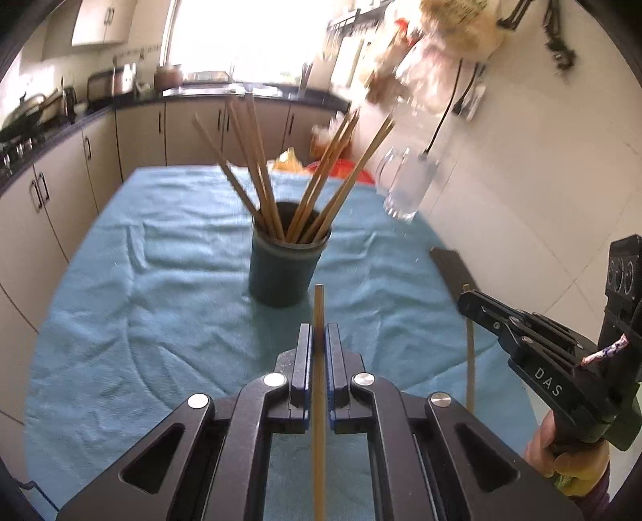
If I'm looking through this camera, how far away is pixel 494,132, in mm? Its depth is about 425 millimeters.
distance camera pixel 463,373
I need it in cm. 27.4 centimeters.
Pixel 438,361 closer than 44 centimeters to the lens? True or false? True.
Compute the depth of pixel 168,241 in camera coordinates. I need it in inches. The camera is 12.3 inches from pixel 168,241.
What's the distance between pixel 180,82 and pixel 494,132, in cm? Just about 184.4 centimeters.
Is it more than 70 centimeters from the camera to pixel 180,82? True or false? True.
